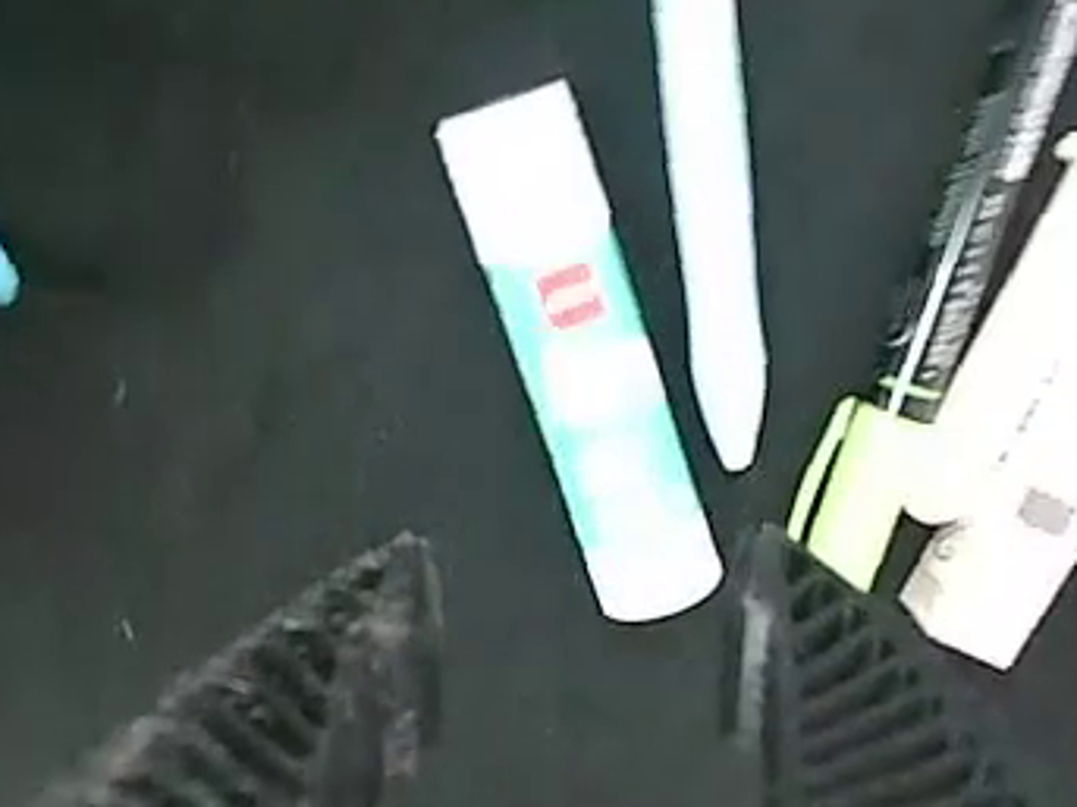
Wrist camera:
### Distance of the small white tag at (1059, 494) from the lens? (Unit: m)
0.244 m from the camera.

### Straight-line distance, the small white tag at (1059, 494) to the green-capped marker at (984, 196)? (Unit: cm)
About 5.4 cm, straight-line.

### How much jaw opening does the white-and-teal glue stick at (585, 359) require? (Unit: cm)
Probably around 2.0 cm.

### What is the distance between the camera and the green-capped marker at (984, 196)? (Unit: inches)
I'd say 9.0 in.

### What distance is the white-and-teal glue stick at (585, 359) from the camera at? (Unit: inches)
Close to 8.2 in.

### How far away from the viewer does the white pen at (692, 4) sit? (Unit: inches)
Roughly 8.4 in from the viewpoint.

